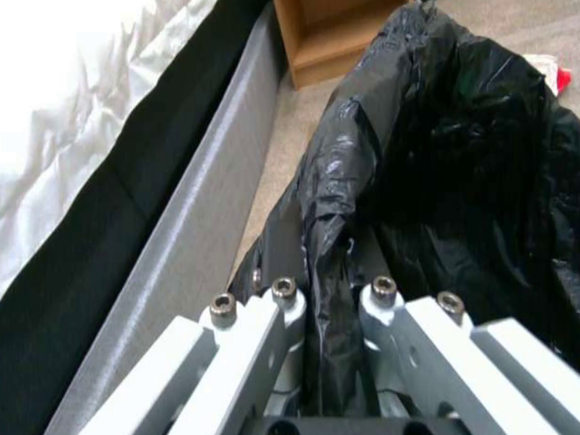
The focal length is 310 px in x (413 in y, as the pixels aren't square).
How far is the surface at (313,94) from the glossy black bag located at (473,167)? Reply in plain English. Straight-line distance, the surface at (313,94) to the glossy black bag located at (473,167): 880 millimeters.
depth from camera for the surface at (119,71)
Tell me briefly. The camera depth at the surface at (119,71) is 409 millimeters.
Say the depth of the surface at (313,94). Answer in a sentence. Along the camera's viewing axis, the surface at (313,94) is 1014 millimeters out.
distance camera the surface at (558,145)
Answer in a sentence. The camera sees the surface at (558,145) at a depth of 176 millimeters.
How far does the camera sit from the glossy black bag located at (473,167)? Answer in a sentence. The glossy black bag located at (473,167) lies at roughly 182 millimeters from the camera.
checking depth order, the surface at (55,48) or the surface at (327,71) nearer the camera? Answer in a sentence. Between the surface at (327,71) and the surface at (55,48), the nearer to the camera turns out to be the surface at (55,48).
Can you see whether the surface at (52,173) or the surface at (505,66) is farther from the camera? Answer in a sentence. Of the surface at (52,173) and the surface at (505,66), the one farther from the camera is the surface at (52,173).
